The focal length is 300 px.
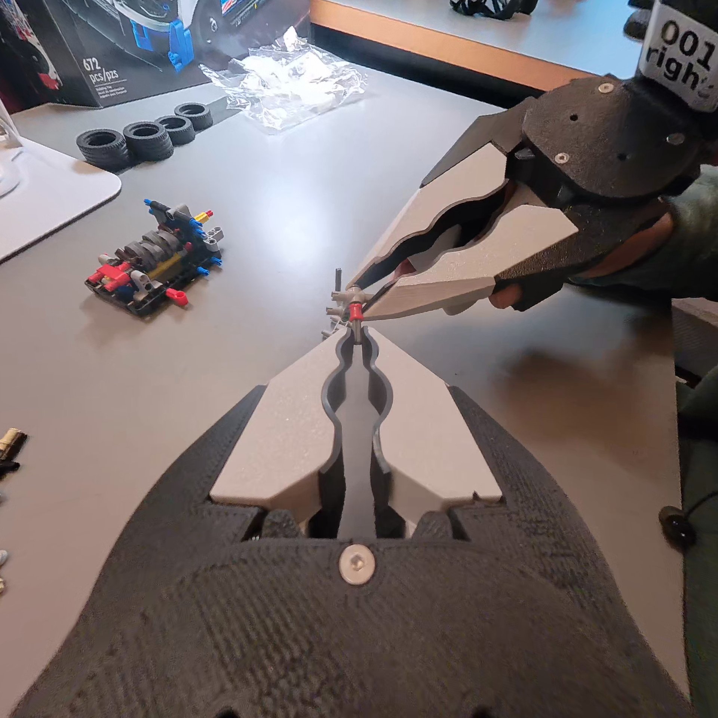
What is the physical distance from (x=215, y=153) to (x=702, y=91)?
416mm

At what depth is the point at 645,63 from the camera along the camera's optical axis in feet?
0.429

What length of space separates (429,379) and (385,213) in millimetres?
283

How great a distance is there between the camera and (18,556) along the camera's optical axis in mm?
151

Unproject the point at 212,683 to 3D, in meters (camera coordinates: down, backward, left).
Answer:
(0.042, -0.039, 0.019)

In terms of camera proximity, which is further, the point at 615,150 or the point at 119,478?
the point at 119,478

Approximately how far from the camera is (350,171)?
1.200 feet

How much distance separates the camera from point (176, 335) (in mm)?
227

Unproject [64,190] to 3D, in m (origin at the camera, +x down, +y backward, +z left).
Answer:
(-0.166, -0.296, 0.289)

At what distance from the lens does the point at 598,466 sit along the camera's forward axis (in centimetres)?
20.2

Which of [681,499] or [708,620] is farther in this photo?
[681,499]

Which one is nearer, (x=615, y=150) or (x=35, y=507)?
(x=615, y=150)

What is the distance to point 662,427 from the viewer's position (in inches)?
8.70

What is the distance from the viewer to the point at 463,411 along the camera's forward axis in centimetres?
8.7

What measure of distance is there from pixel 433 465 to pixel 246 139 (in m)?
0.467

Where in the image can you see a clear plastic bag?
(291, 81)

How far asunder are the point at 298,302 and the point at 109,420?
0.496 feet

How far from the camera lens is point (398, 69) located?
557mm

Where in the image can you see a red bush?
(355, 312)
